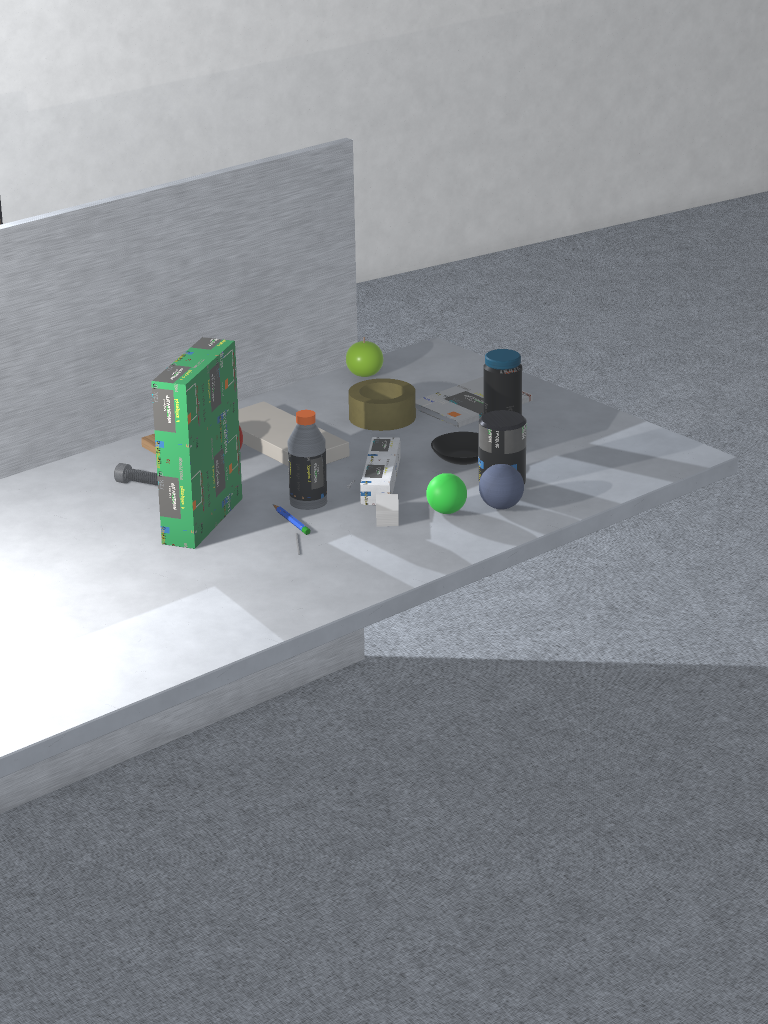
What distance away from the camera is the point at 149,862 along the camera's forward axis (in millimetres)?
4064

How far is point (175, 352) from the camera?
4.137 metres

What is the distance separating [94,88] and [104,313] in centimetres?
223.9

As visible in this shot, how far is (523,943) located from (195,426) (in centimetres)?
108.0

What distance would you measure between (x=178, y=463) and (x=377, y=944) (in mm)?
953

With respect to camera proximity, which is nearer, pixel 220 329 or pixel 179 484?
pixel 179 484

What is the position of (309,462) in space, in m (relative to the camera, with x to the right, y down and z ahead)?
(-0.113, -0.075, 3.521)

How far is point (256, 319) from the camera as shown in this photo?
4.236 metres

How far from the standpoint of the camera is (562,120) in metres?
6.948

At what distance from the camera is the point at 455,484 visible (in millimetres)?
3500

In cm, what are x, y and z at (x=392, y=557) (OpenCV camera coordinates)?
(1.3, 6.7, 340.2)

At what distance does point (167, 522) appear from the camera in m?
3.433

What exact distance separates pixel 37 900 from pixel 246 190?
1.298 m

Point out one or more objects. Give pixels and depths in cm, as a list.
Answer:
- ball (501, 486): 350.2 cm
- block (387, 510): 348.7 cm

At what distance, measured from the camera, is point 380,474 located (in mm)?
3583

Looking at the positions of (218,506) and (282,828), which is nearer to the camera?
(218,506)

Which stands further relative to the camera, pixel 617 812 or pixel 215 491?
pixel 617 812

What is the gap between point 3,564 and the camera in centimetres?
340.2
